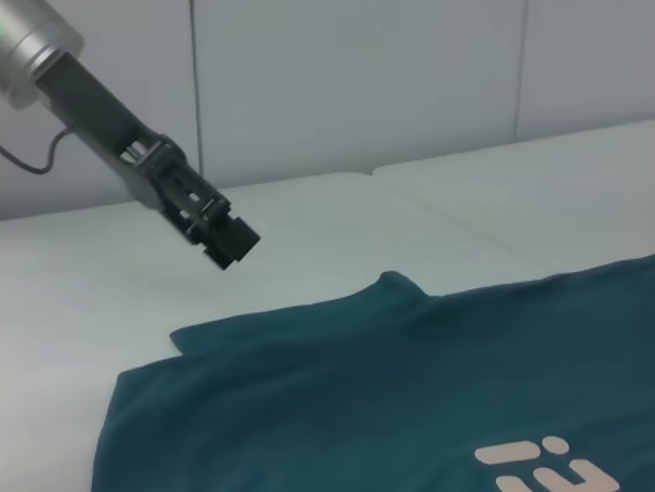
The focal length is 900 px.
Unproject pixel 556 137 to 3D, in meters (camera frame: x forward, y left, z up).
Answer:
(1.085, -0.272, 0.129)

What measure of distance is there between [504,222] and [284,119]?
0.266 metres

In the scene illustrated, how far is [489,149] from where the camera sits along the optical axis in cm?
104.8

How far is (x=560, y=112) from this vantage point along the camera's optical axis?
1.092 m

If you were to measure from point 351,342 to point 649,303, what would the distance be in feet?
0.722

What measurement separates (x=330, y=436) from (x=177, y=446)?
8.2 cm

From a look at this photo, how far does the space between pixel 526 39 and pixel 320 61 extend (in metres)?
0.256

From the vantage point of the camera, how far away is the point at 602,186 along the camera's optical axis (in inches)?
35.77

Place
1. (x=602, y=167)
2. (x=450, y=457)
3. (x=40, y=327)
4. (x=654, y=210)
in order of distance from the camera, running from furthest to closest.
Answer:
(x=602, y=167)
(x=654, y=210)
(x=40, y=327)
(x=450, y=457)

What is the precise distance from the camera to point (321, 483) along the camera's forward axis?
44.9 cm

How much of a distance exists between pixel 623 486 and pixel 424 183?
517mm

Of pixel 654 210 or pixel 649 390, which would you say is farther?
pixel 654 210

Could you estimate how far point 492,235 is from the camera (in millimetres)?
783

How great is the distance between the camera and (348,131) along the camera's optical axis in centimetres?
98.2

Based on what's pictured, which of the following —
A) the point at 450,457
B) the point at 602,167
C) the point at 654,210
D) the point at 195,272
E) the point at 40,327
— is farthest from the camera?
the point at 602,167

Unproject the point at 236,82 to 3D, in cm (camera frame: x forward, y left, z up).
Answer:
(90.8, 9.2, 16.5)

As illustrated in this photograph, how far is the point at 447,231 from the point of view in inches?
31.35

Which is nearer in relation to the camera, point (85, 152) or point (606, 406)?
point (606, 406)

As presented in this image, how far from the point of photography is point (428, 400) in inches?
20.55

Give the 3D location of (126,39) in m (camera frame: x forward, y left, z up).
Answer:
(0.848, 0.189, 0.195)

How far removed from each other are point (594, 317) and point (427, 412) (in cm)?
17.9

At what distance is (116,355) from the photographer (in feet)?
1.915

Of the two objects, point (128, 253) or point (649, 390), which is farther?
point (128, 253)
